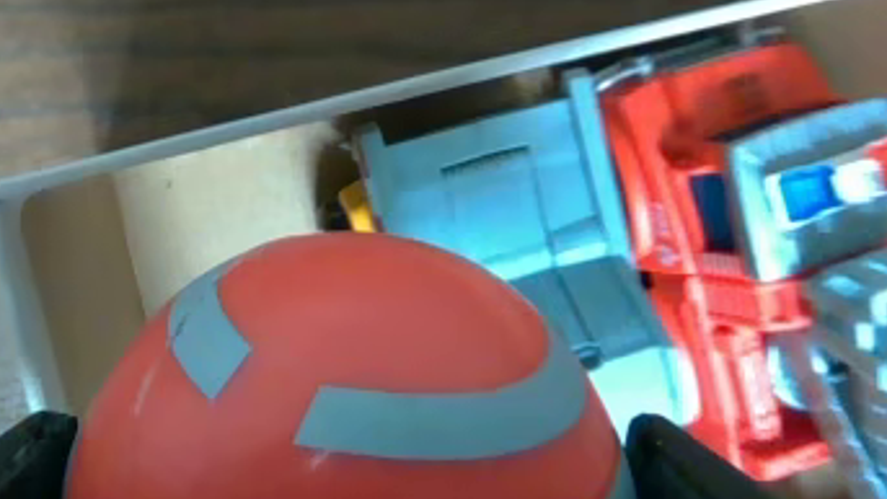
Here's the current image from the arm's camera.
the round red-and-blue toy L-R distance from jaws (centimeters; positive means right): 0.2
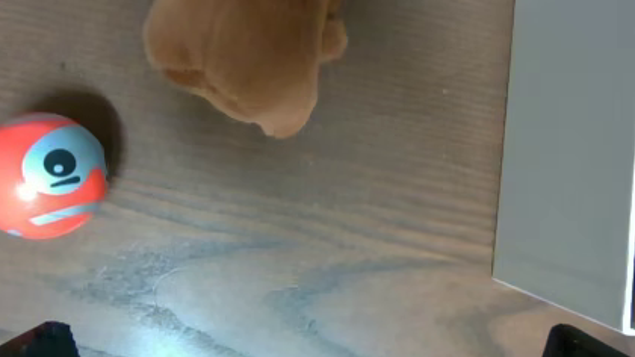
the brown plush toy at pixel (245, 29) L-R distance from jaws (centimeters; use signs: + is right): -2.3
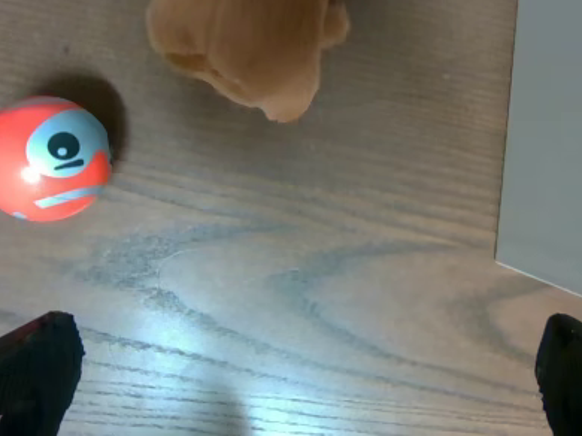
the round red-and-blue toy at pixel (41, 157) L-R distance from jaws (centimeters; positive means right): -11.2
